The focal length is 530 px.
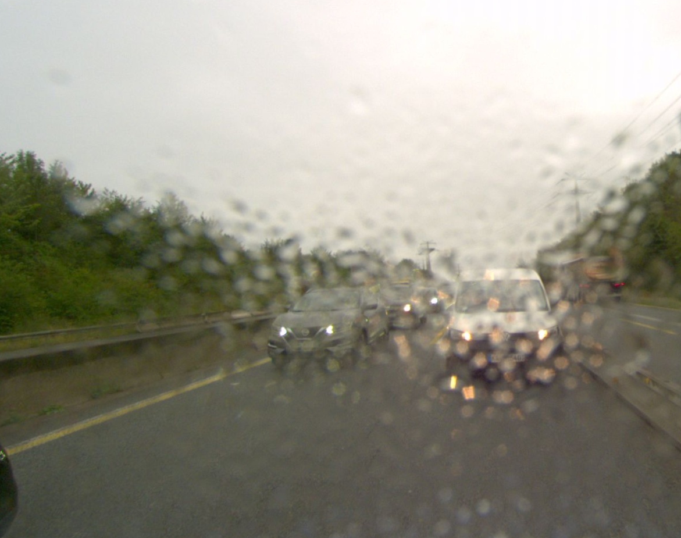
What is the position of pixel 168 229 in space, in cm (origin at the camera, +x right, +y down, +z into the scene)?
(-1606, -384, 6048)

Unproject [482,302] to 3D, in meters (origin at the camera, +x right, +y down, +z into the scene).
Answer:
(2.67, 0.61, 9.50)

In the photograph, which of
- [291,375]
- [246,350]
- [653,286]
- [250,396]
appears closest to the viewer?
[250,396]

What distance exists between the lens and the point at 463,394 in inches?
304

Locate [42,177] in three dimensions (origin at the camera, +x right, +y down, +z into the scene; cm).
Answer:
(-2185, -700, 4943)

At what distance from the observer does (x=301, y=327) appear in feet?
34.5

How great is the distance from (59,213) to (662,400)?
5203 cm

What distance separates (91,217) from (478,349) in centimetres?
5297

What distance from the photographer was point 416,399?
7630mm

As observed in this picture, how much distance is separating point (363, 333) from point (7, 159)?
47.1m

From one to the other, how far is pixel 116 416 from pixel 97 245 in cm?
4615

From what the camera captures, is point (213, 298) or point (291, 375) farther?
point (213, 298)

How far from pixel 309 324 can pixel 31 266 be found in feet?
131

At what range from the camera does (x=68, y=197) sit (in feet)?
167

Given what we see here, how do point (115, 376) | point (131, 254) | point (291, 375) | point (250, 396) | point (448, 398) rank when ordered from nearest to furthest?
point (448, 398)
point (250, 396)
point (115, 376)
point (291, 375)
point (131, 254)

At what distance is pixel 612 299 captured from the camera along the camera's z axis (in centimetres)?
3088

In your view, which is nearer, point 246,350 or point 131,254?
point 246,350

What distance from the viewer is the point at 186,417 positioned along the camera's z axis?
7.91 metres

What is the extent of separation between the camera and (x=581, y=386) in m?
7.45

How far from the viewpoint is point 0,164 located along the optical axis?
45.3 metres

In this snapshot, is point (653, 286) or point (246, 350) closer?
point (246, 350)

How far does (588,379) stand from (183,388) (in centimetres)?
713

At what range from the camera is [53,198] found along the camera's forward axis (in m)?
51.6
